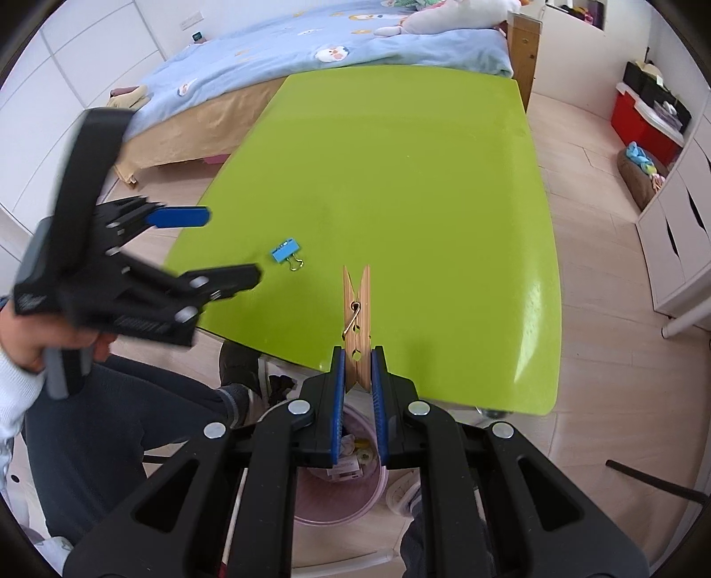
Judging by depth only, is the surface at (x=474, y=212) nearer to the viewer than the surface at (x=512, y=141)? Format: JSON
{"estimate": true}

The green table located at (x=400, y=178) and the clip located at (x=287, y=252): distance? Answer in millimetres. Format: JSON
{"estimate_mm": 144}

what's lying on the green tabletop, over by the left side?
a blue binder clip

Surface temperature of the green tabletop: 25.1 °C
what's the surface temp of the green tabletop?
25.1 °C

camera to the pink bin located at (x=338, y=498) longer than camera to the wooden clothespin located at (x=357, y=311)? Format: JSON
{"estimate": true}

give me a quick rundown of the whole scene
A black gripper with blue-lined jaws holds a wooden clothespin by a green tabletop, and a blue binder clip lies on the table. A second handheld gripper is on the left, held by a seated person. Behind the table is a bed with light blue bedding, and a pinkish bin sits on the floor below.

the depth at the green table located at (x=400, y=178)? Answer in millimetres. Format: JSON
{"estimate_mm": 277}

